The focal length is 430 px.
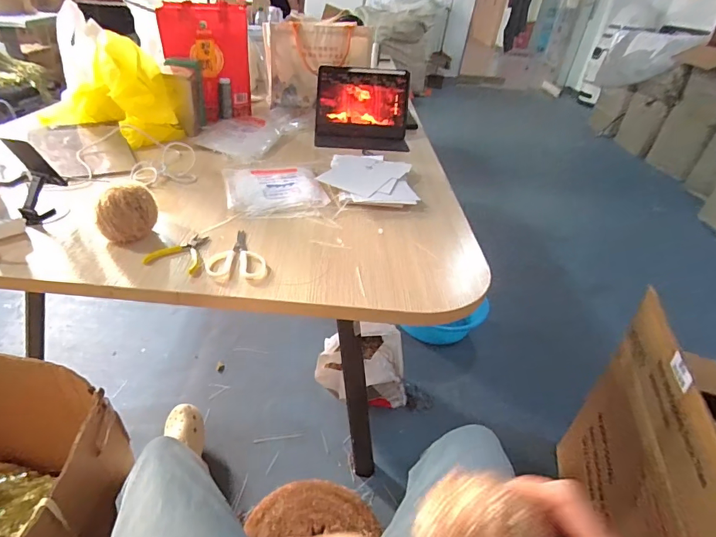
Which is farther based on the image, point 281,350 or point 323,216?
point 281,350

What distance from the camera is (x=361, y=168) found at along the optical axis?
101.2cm

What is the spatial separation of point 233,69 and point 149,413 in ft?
3.435

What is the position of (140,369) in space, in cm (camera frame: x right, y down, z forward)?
(-73.3, 33.8, 135.7)

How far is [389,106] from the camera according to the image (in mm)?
1246

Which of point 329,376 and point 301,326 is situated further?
point 301,326

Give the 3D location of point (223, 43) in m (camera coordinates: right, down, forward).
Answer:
(-0.382, -0.636, 1.166)

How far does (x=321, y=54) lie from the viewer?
139.8cm

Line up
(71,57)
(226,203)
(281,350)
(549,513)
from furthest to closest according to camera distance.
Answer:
1. (281,350)
2. (71,57)
3. (226,203)
4. (549,513)

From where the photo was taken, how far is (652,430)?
865 millimetres

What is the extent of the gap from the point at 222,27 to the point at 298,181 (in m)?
0.588

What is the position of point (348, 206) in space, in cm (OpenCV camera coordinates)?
(-2.2, -12.6, 86.8)

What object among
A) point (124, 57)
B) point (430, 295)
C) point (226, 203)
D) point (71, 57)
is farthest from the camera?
point (71, 57)

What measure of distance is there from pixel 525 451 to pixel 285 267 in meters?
1.027

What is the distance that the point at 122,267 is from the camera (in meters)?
0.625

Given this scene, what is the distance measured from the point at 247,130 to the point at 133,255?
1.929 ft

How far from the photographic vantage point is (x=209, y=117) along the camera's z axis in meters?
1.246

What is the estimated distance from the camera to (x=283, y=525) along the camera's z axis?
89.9 cm

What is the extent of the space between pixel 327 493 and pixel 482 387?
804 millimetres

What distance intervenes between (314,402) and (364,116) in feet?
2.946

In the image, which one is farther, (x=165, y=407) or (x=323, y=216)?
(x=165, y=407)

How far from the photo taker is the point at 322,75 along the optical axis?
122.8 cm

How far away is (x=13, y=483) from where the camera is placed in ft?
2.876
